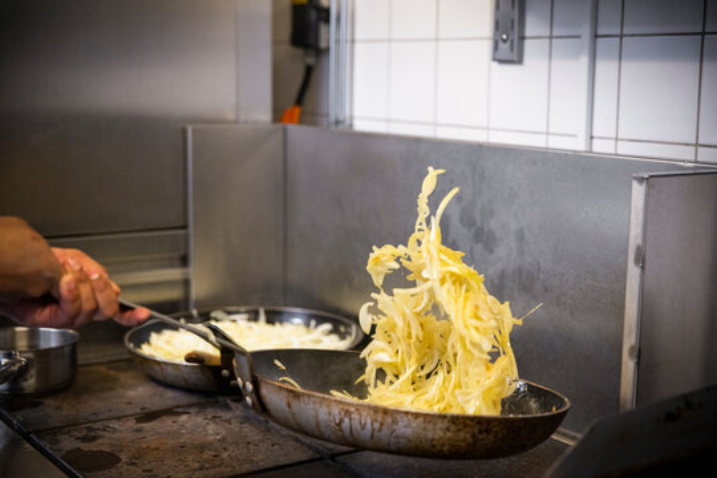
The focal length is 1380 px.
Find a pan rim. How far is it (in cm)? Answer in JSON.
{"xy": [428, 413], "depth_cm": 123.7}
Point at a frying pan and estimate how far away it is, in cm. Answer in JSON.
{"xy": [376, 418], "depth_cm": 125.5}
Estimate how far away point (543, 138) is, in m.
1.82
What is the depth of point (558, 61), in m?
1.78
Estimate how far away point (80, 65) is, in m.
1.80
